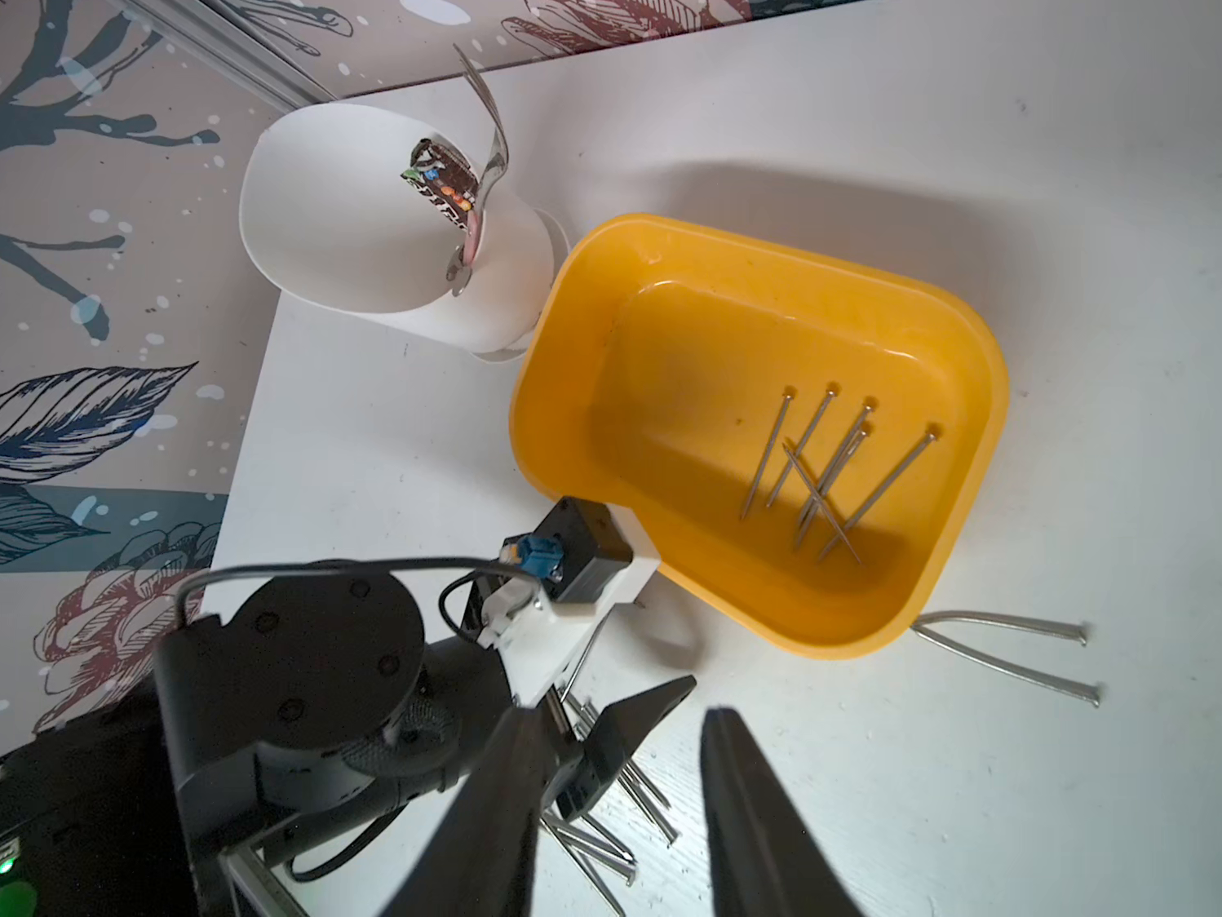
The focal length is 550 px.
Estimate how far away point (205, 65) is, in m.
0.566
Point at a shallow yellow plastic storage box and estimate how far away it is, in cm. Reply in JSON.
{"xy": [693, 320], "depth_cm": 35.8}
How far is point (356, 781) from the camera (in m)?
0.177
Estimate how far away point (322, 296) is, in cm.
32.6
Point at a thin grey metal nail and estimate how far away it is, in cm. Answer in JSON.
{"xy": [786, 388], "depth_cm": 32.3}
